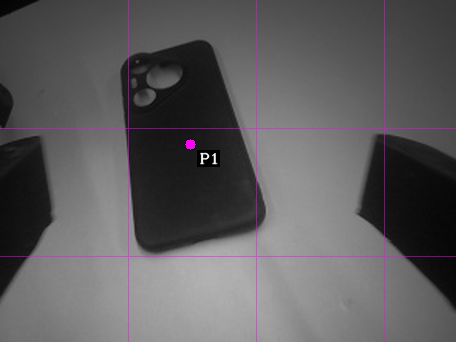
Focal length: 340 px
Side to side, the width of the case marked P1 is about 8 centimeters.
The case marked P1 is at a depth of 22 centimeters.
